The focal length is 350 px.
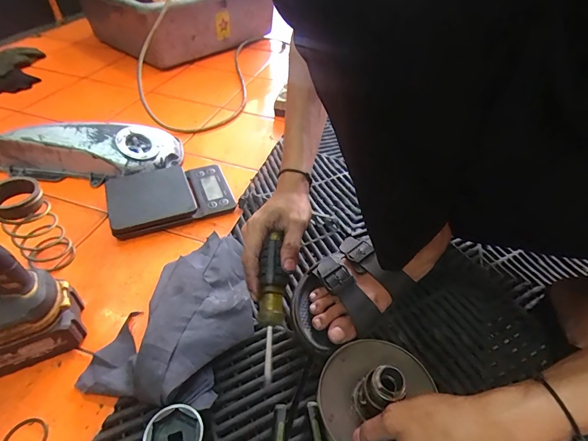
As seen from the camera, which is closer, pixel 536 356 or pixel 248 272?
pixel 248 272

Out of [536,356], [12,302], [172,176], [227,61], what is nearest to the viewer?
[12,302]

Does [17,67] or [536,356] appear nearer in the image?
[536,356]

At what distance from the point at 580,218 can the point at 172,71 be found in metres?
0.945

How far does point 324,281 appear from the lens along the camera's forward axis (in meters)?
0.453

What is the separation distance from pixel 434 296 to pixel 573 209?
242 mm

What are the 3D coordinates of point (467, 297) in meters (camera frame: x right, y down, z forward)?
(0.250, 0.112, 0.496)

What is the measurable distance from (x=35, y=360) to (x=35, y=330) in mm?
58

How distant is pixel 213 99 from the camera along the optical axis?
1.013m

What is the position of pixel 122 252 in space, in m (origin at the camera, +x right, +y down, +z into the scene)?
(-0.253, 0.048, 0.526)

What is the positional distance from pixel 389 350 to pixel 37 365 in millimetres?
398

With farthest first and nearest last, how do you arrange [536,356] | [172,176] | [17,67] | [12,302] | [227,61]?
[227,61]
[17,67]
[172,176]
[536,356]
[12,302]

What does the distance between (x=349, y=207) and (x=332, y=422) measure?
35.4cm

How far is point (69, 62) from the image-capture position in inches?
41.97

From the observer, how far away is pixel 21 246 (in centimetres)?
48.0

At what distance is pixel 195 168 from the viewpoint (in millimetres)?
648

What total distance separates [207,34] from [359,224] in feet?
2.462

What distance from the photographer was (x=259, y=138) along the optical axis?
0.762 meters

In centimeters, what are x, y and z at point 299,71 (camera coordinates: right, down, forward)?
(0.8, -19.9, 46.7)

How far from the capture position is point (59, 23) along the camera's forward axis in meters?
1.141

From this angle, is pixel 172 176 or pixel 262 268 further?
pixel 172 176

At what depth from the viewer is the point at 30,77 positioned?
35.16 inches

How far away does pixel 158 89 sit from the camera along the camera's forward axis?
0.878 metres
